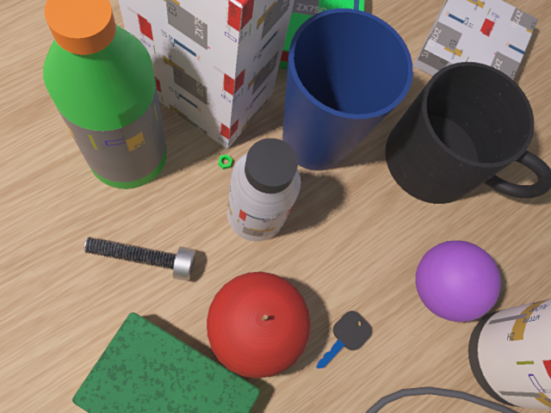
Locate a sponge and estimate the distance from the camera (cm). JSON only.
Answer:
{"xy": [160, 377], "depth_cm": 32.9}

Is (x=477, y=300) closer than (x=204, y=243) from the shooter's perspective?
Yes

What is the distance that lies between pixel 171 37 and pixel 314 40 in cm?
9.2

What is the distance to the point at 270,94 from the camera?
0.424m

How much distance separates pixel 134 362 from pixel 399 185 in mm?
236

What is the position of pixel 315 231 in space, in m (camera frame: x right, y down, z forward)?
(0.030, 0.019, 0.401)

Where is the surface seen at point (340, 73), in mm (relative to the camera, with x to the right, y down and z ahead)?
(47, -96, 383)

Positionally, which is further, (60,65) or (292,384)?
(292,384)

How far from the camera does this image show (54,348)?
35.3cm

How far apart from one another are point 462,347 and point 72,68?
1.043 ft

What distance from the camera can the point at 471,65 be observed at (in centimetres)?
37.1

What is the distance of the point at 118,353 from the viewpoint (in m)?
0.331

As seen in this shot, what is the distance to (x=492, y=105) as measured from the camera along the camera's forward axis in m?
0.398

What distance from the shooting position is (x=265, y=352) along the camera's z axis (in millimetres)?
313

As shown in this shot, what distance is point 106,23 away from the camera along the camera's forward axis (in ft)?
0.806

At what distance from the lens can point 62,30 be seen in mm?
242

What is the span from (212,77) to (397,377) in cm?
24.1

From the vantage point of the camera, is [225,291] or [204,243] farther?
[204,243]
